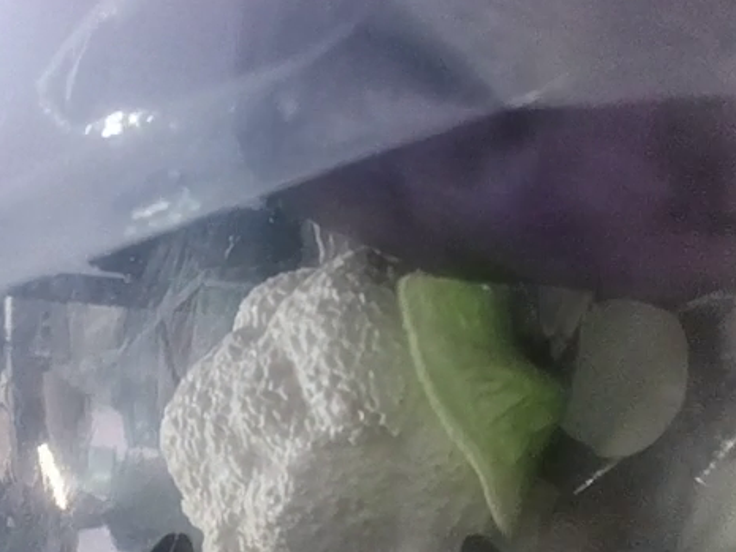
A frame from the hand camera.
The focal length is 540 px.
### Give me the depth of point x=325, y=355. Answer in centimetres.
9.1

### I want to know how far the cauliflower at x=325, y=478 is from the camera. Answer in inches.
3.4

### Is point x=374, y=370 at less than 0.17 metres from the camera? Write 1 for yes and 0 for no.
1

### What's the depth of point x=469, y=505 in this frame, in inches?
3.5

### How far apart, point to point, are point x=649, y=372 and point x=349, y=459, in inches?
2.2

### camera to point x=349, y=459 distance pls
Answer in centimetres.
8.7

